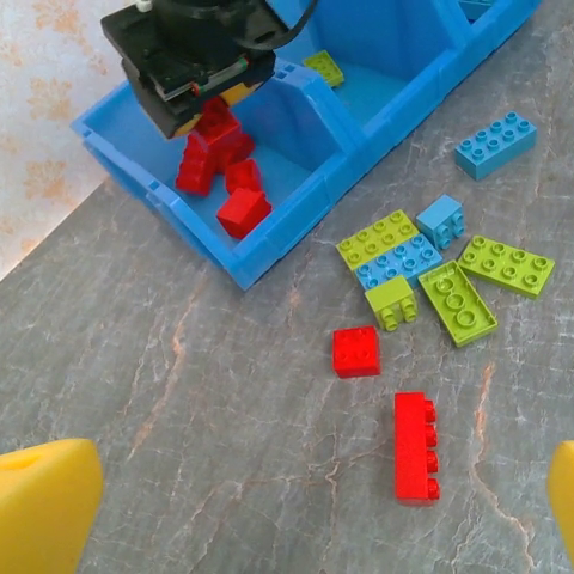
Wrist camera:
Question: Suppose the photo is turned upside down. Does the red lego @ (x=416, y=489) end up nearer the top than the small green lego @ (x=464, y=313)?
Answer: yes

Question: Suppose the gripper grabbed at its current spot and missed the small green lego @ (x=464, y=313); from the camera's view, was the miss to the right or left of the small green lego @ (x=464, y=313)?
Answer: left

